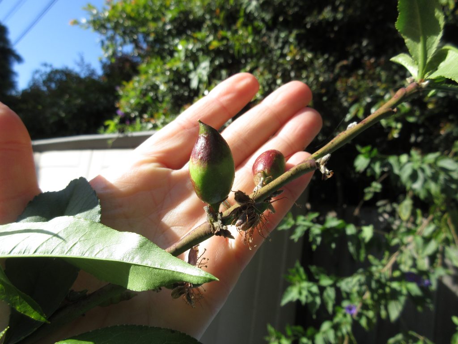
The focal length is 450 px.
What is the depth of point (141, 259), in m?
0.135
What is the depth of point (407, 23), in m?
0.162
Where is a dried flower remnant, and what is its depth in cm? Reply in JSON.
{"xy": [188, 287], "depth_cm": 15.9}
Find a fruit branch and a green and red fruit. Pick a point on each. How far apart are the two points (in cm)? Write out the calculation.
Fruit branch: pixel (301, 167), depth ≈ 14.8 cm
Green and red fruit: pixel (211, 166), depth ≈ 14.3 cm
Difference across the image ≈ 3.0 cm
Depth difference = 14.8 − 14.3 = 0.5 cm
Total distance = √(difference across the image² + depth difference²) = √(3.0² + 0.5²) = 3.0 cm
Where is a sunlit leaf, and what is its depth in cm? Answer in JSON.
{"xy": [406, 63], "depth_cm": 17.0}
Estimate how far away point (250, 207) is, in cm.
14.7
